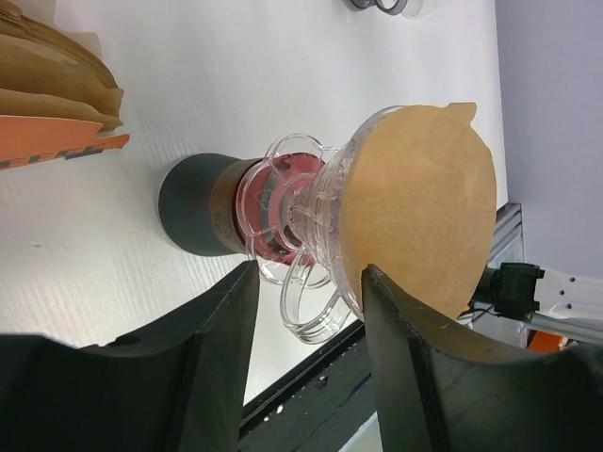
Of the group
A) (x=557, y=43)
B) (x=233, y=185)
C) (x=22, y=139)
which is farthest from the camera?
(x=557, y=43)

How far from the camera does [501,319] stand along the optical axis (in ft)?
2.624

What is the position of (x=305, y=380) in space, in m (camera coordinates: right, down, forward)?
(-0.001, 0.180, 0.427)

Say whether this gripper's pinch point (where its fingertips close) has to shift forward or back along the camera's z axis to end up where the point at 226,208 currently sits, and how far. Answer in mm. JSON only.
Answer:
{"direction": "forward", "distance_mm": 87}

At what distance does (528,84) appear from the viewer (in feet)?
2.426

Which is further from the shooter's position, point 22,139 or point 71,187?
point 71,187

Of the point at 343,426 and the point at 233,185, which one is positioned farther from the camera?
the point at 343,426

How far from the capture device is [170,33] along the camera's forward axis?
297 mm

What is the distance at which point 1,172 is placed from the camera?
0.233m

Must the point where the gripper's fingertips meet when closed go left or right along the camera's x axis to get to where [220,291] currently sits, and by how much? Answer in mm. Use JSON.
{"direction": "left", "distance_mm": 26}

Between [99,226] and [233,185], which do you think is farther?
[99,226]

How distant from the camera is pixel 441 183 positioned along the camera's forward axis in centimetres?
16.3

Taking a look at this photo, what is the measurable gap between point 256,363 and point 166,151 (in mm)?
227

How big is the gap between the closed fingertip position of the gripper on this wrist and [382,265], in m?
0.030

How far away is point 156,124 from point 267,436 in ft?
1.089

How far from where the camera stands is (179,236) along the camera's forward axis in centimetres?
29.8

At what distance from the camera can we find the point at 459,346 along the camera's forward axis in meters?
0.070

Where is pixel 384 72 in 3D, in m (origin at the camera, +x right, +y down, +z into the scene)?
(0.104, -0.203, 0.485)

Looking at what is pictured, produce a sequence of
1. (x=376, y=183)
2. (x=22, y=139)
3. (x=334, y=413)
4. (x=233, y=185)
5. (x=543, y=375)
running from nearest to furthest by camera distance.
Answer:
(x=543, y=375), (x=376, y=183), (x=22, y=139), (x=233, y=185), (x=334, y=413)

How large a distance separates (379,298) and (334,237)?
3.6 centimetres

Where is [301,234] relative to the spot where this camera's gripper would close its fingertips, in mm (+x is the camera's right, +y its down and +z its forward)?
(-3, -15, 30)

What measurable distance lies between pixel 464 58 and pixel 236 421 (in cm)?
68.4

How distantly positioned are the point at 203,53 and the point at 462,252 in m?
0.270

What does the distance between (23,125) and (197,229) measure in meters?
0.135

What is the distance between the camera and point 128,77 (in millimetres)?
279

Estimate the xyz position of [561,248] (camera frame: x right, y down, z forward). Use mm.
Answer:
(566, 48, 810)

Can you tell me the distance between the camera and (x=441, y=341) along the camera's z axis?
7.3 centimetres
